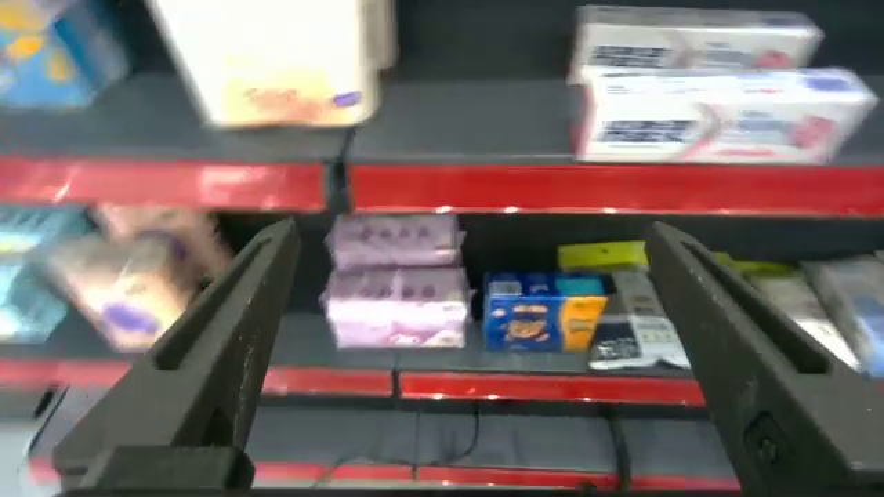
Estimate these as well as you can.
Q: teleop here, will the blue box @ 544,305 fit between the pads at 10 cm open? Yes or no?
A: No
Q: Estimate how far from the lens the blue box @ 544,305 is. (Unit: centimetres)
A: The blue box @ 544,305 sits about 60.8 cm away.
